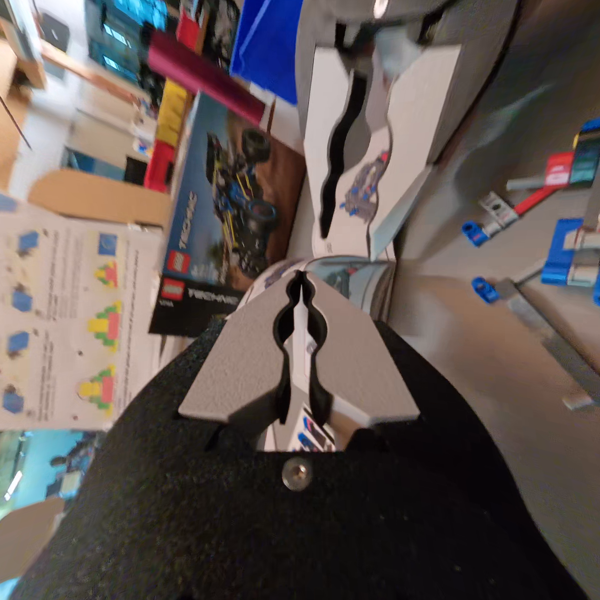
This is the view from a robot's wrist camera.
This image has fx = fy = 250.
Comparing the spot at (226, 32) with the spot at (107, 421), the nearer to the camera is the spot at (107, 421).
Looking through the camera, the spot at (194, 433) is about sixty millimetres away.
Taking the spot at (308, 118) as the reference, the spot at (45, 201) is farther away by one hundred ninety-three millimetres.
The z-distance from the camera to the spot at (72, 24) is four thousand four hundred ten millimetres.
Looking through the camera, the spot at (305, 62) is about one hundred thirty-five millimetres away.
